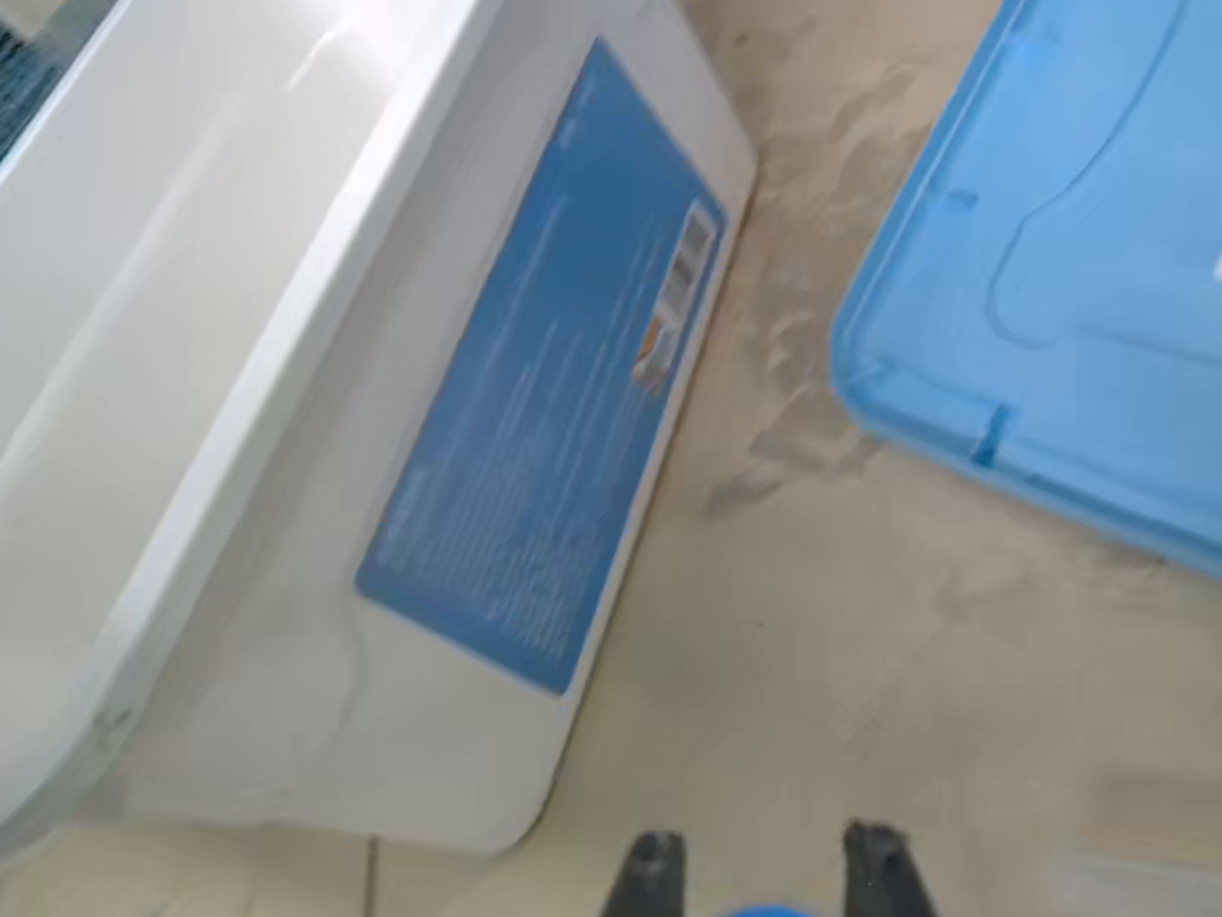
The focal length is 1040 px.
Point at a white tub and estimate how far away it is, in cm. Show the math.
Pixel: (39, 604)
Edge pixels: (24, 139), (623, 566)
Span in the image = √((623 - 24)² + (566 - 139)²) = 736 px
Actual span ≈ 27.8 cm
Depth = focal length · actual span / span in the image = 1040 · 27.8 / 736 = 39.3 cm
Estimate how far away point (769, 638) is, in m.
0.339
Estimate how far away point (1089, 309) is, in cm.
33.7
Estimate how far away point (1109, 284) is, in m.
0.339
